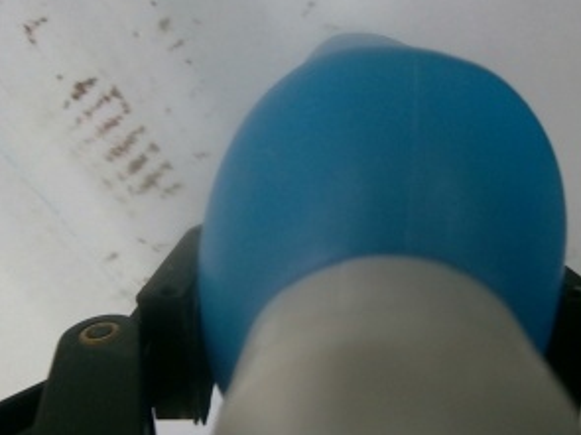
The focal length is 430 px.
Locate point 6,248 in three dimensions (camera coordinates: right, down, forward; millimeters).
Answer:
(-170, 19, 262)

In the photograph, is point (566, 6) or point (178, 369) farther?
point (566, 6)

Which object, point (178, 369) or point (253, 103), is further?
point (253, 103)

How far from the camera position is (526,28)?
7.23 inches

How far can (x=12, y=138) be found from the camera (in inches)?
9.17

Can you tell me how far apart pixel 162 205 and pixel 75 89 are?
2.82 inches

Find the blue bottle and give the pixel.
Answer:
(392,180)

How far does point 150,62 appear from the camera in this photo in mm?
209

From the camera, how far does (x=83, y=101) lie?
0.723ft

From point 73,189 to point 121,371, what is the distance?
20.6 centimetres

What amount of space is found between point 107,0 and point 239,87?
7.1 cm

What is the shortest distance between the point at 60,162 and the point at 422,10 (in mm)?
199

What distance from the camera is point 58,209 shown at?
0.247 metres

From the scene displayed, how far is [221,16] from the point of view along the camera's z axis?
0.647 feet

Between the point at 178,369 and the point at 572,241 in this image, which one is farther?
the point at 572,241

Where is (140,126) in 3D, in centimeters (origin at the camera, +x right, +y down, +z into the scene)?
(-7.6, -4.6, 22.2)

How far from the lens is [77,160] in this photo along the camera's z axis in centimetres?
23.4

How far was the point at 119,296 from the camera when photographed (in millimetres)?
265
